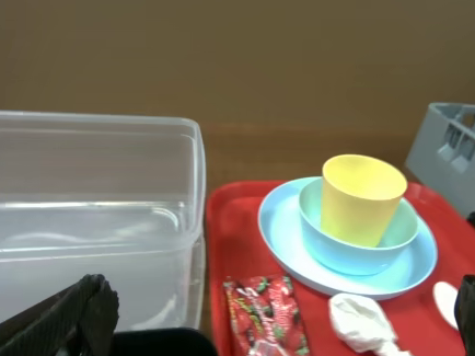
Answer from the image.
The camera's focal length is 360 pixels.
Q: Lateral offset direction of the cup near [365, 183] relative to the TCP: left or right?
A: Confirmed: right.
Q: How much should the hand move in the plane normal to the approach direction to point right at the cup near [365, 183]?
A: Move 7.8 centimeters right and 9.6 centimeters down.
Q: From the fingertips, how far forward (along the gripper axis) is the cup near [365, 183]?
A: Approximately 23.7 centimeters.
